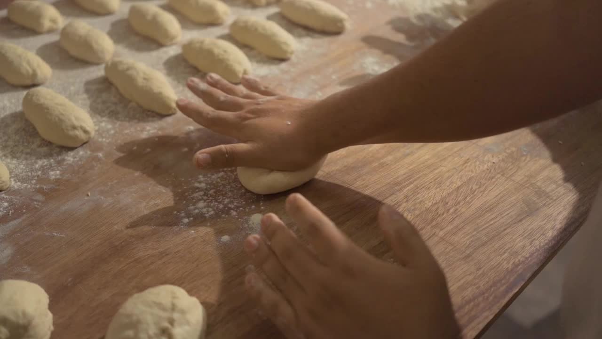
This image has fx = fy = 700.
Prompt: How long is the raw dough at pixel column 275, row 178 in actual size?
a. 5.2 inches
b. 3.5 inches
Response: b

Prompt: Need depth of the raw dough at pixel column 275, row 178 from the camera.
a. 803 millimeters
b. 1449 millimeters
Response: a

